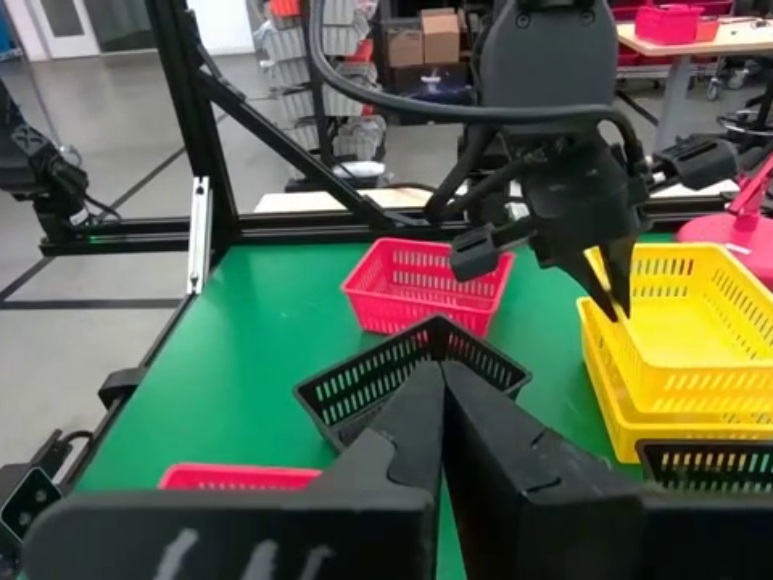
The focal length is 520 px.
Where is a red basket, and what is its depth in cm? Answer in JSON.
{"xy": [396, 300], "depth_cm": 47.6}
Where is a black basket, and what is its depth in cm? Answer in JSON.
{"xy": [694, 466], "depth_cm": 33.0}
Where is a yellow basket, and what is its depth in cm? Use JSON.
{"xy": [709, 368], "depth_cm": 31.3}
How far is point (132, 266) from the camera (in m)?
2.517
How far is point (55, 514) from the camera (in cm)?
3.5
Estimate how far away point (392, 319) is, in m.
0.499
